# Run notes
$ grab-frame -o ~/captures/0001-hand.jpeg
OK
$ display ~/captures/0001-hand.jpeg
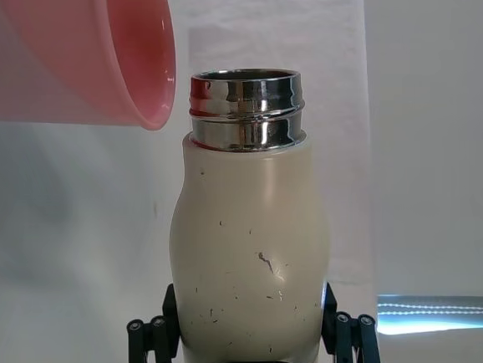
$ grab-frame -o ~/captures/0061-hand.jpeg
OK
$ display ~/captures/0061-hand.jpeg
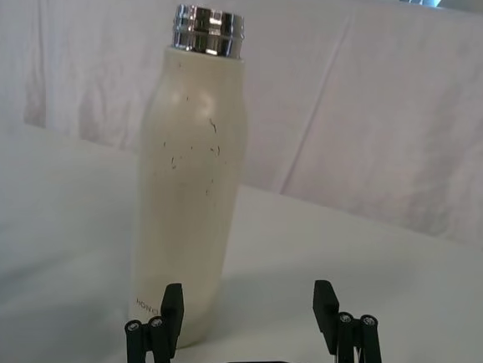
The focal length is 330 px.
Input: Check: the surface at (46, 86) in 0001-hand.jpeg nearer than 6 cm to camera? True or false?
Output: False.
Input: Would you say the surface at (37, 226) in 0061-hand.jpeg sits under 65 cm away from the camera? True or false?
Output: True.
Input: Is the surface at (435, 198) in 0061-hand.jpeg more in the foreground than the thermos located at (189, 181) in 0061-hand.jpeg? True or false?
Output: False.
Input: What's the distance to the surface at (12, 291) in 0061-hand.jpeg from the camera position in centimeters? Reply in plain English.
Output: It's 25.9 cm away.
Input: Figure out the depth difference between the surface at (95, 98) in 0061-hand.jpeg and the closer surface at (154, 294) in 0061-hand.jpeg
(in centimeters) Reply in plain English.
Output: 42.3 cm farther.
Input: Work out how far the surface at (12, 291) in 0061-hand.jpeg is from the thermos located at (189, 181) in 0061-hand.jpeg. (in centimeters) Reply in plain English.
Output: About 19.5 cm apart.
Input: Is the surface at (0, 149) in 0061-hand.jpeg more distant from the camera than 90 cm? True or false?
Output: False.
